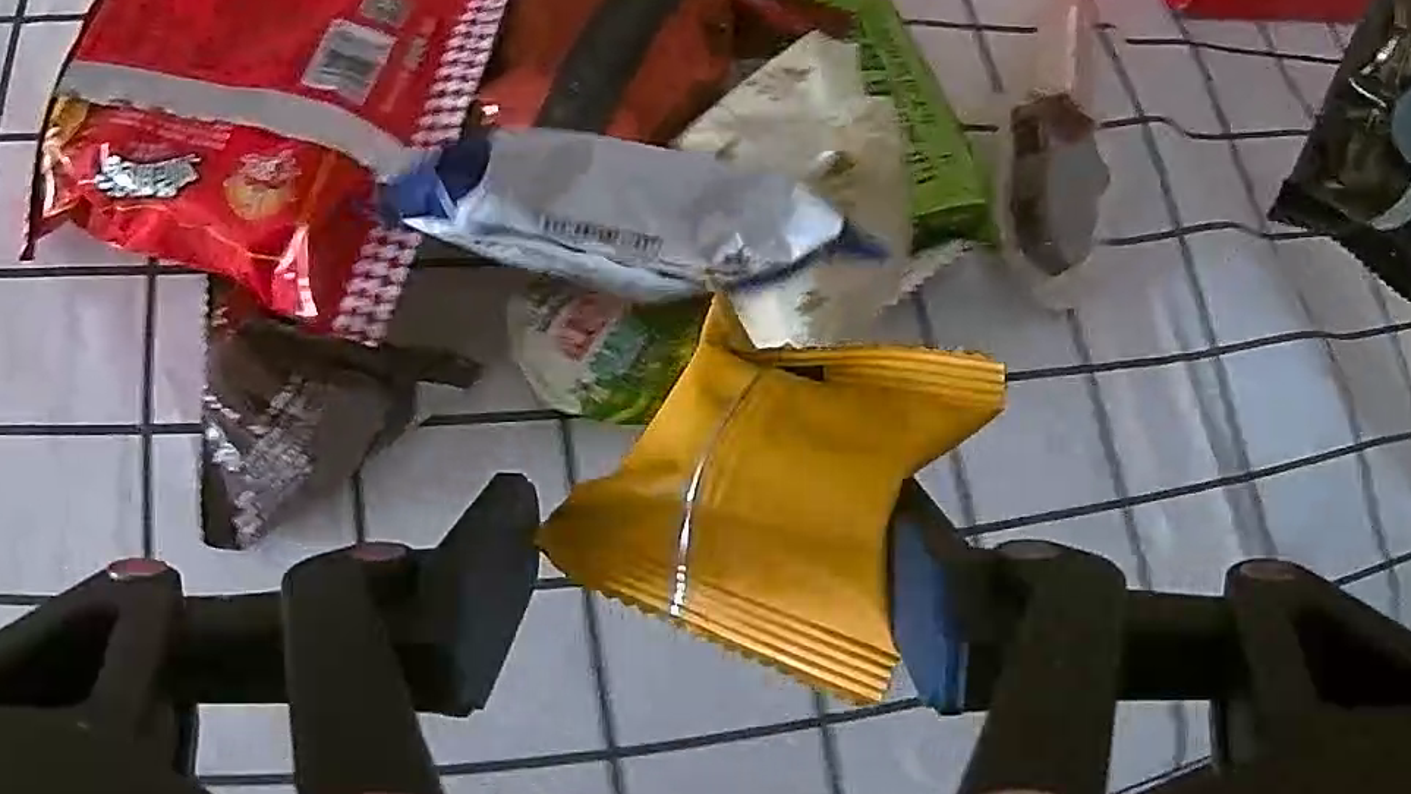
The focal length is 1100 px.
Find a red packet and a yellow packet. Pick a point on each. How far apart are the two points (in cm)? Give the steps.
Red packet: at (239, 90), depth ≈ 22.0 cm
Yellow packet: at (743, 513), depth ≈ 14.0 cm
Offset in the image plane ≈ 12.5 cm
Depth offset = 22.0 - 14.0 = 8.0 cm
Straight-line distance = √(offset in the image plane² + depth offset²) = √(12.5² + 8.0²) = 14.8 cm
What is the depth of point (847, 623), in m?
0.132
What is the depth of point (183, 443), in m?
0.219
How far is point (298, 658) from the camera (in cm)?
7.9
